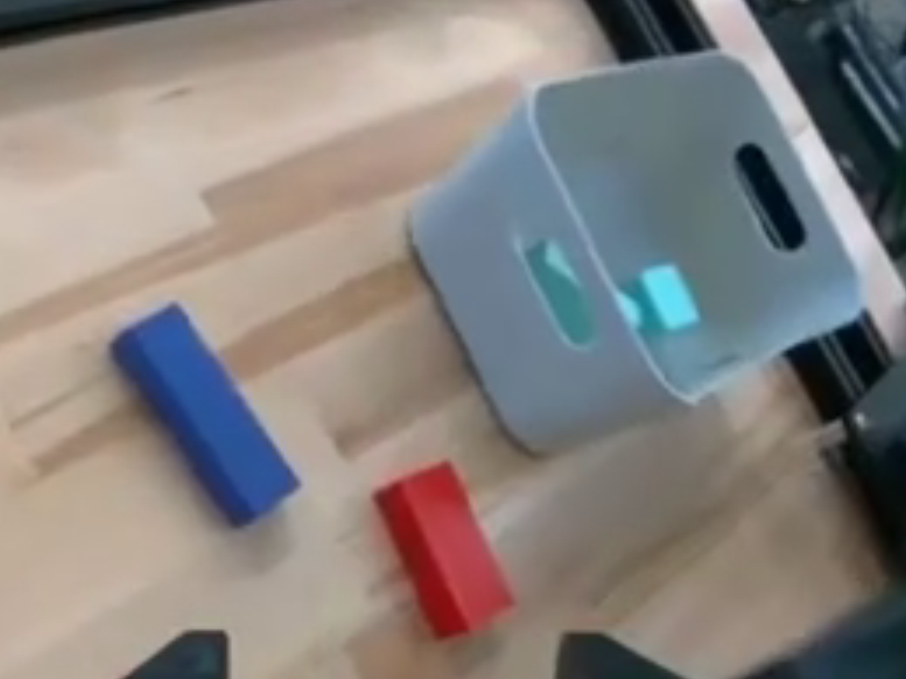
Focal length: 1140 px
Would the red block at (435,533) go between two walls 4.3 cm apart?
A) No B) Yes

B)

Quick question, how long is the red block at (435,533)?
A) 11 cm B) 6 cm

B)

